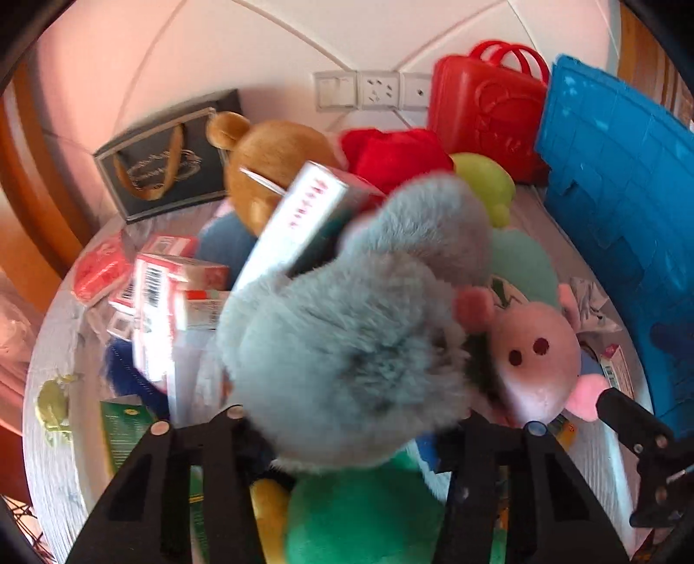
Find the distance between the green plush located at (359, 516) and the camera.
about 89 millimeters
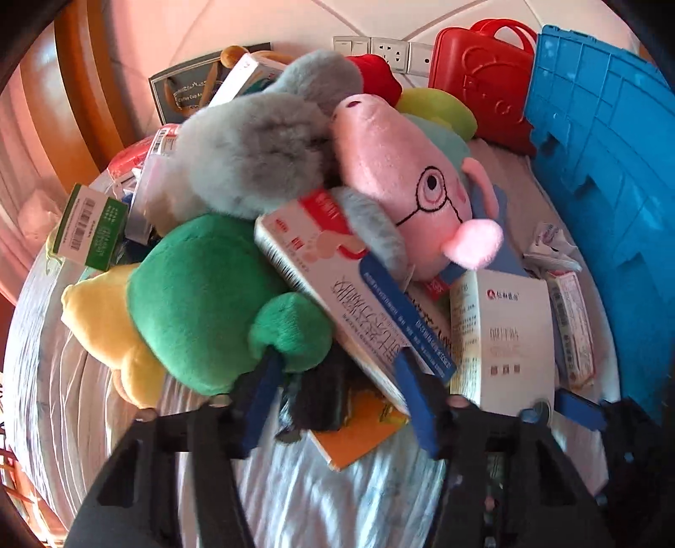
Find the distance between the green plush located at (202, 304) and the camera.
about 104 millimeters
